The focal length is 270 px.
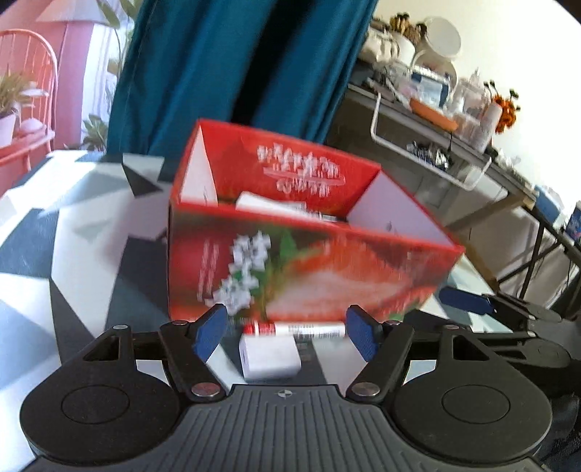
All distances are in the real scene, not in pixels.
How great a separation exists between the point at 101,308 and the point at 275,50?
0.513 meters

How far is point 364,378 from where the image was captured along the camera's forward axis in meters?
0.064

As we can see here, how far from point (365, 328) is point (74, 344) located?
23.1cm

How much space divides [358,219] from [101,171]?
0.460 metres

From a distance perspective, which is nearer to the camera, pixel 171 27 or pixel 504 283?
pixel 171 27

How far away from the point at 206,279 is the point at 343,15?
52.4 cm

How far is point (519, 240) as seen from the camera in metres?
1.127

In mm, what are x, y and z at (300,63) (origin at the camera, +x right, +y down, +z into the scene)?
(29, -346, 435)

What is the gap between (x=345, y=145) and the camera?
1143mm

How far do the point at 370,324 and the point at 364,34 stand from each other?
658mm

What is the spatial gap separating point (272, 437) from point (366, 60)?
768mm

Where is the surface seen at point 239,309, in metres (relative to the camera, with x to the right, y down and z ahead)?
(-0.041, 0.058, 0.236)

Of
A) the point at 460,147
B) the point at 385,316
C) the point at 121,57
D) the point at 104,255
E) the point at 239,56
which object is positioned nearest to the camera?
the point at 104,255

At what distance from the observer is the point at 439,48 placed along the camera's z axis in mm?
726

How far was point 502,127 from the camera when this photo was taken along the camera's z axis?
31.18 inches

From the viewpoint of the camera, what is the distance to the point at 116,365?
0.062 meters

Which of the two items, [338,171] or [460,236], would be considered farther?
[460,236]

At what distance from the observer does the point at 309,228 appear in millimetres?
194

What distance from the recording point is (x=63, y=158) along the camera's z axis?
15.03 inches

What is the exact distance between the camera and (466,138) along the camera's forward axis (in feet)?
1.946

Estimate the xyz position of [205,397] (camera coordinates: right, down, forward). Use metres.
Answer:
(-0.019, 0.037, 0.057)

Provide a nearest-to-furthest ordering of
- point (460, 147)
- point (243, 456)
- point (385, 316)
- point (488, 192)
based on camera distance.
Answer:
point (243, 456)
point (385, 316)
point (460, 147)
point (488, 192)

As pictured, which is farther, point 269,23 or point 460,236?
point 460,236
